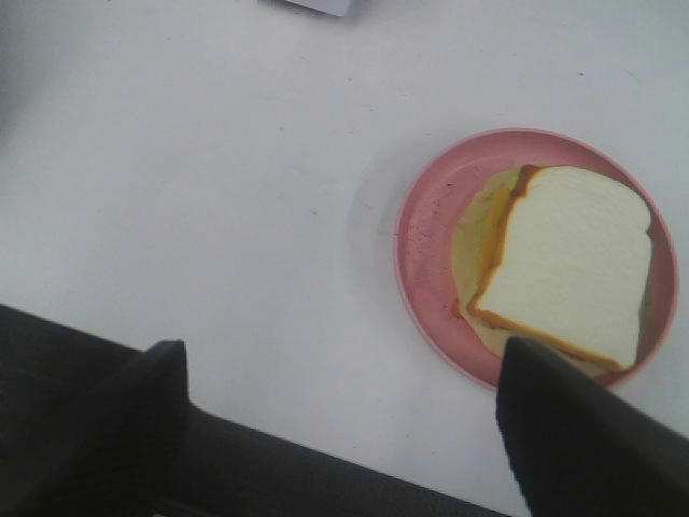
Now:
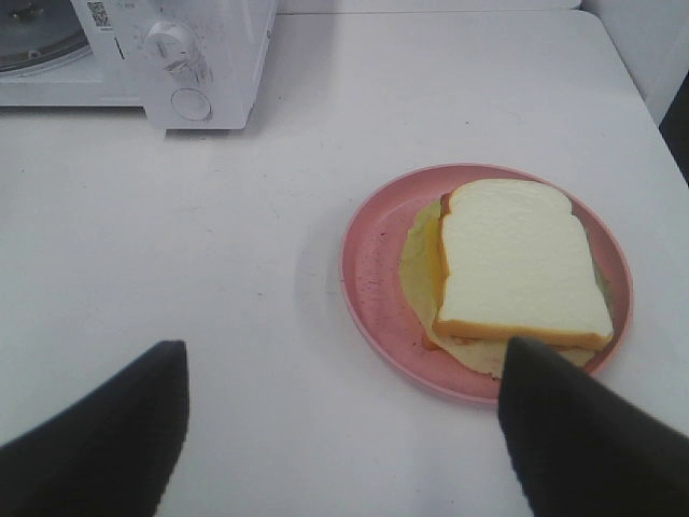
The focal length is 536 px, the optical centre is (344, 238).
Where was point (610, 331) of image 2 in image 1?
[631, 363]
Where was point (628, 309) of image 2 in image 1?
[658, 343]
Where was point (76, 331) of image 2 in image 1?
[143, 198]
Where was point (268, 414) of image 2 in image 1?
[297, 330]
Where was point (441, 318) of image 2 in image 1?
[478, 306]
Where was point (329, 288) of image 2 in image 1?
[382, 225]
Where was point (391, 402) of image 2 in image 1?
[407, 353]
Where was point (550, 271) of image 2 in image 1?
[599, 290]
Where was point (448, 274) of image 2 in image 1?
[500, 262]
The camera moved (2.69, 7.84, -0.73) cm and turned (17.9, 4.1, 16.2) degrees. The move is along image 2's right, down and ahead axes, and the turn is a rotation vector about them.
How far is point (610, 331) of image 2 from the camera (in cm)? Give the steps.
Same point in image 1: (631, 363)
Lens distortion: small
Without the rotation = (631, 363) rotated by (-17.9, -4.1, -16.2) degrees = (659, 457)
Parallax in y = 457 - 331 = 126 px
Pixels from centre = 457 - 238 = 219 px
Depth = (focal length * move down - pixels from centre * move ahead) / parallax = (536 * 7.84 - 219 * (-0.73)) / 126 = (4202.24 - (-159.87)) / 126 = 4362.11 / 126 = 34.6 cm
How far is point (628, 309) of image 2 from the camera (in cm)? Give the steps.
Same point in image 1: (658, 343)
Lens distortion: small
Without the rotation = (658, 343) rotated by (-17.9, -4.1, -16.2) degrees = (675, 427)
Parallax in y = 427 - 309 = 118 px
Pixels from centre = 427 - 238 = 189 px
Depth = (focal length * move down - pixels from centre * move ahead) / parallax = (536 * 7.84 - 189 * (-0.73)) / 118 = (4202.24 - (-137.97)) / 118 = 4340.21 / 118 = 36.8 cm
